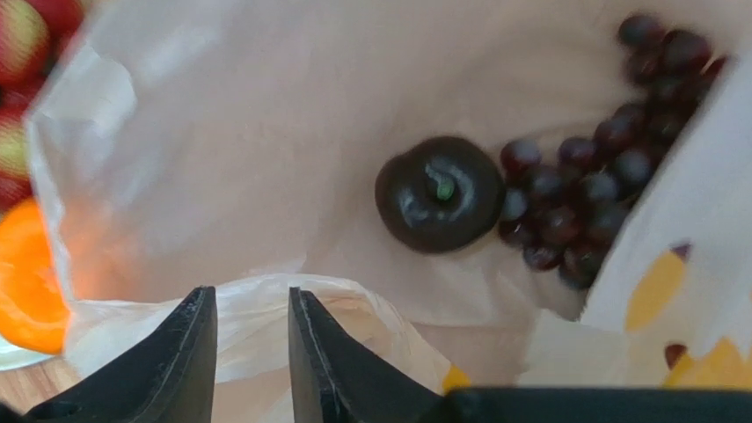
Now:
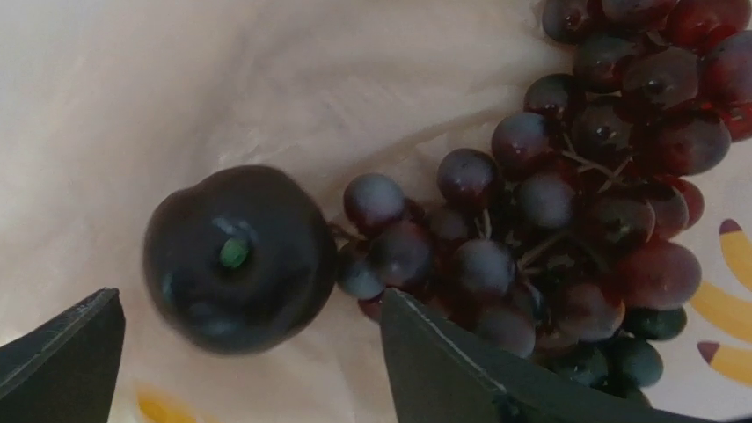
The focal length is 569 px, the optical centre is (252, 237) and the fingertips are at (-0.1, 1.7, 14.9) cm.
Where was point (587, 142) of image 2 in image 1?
[656, 134]
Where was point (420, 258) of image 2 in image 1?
[555, 182]
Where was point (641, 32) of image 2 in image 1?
[687, 73]
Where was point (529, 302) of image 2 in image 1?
[625, 213]
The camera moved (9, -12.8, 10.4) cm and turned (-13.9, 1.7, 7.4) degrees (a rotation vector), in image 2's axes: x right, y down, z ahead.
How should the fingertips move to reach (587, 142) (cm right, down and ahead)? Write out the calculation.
Match in image 1: (656, 134)
Lens distortion: small
With the camera's turn undone = (656, 134) rotated by (13.9, -1.7, -7.4) degrees = (639, -70)
Disparity in y = -70 - 142 = -212 px
Pixels from centre = -70 - 237 = -307 px
Depth = (focal length × move down - pixels from centre × move ahead) / disparity = (569 × (-12.8) - (-307) × 10.4) / (-212) = (-7283.2 - (-3192.8)) / (-212) = -4090.4 / (-212) = 19.3 cm
Right of the camera ≈ 11.5 cm
Down from the camera ≈ -3.3 cm
From the fingertips = (right, down, depth) - fingertips = (11.5, -3.3, 19.3) - (-0.1, 1.7, 14.9) = (11.6, -5.0, 4.4) cm
Is that point where the fingertips would close? no
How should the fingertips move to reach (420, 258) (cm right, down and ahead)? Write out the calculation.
Match in image 1: (555, 182)
Lens distortion: small
With the camera's turn undone = (555, 182) rotated by (13.9, -1.7, -7.4) degrees = (533, -2)
Disparity in y = -2 - 258 = -260 px
Pixels from centre = -2 - 237 = -239 px
Depth = (focal length × move down - pixels from centre × move ahead) / disparity = (569 × (-12.8) - (-239) × 10.4) / (-260) = (-7283.2 - (-2485.6)) / (-260) = -4797.6 / (-260) = 18.5 cm
Right of the camera = (x - centre x) × depth / focal length = (420 - 252) × 18.5 / 569 = 5.5 cm
Down from the camera = (y - centre y) × depth / focal length = (258 - 237) × 18.5 / 569 = 0.7 cm
From the fingertips = (right, down, depth) - fingertips = (5.5, 0.7, 18.5) - (-0.1, 1.7, 14.9) = (5.6, -1.0, 3.6) cm
Is that point where the fingertips would close? no
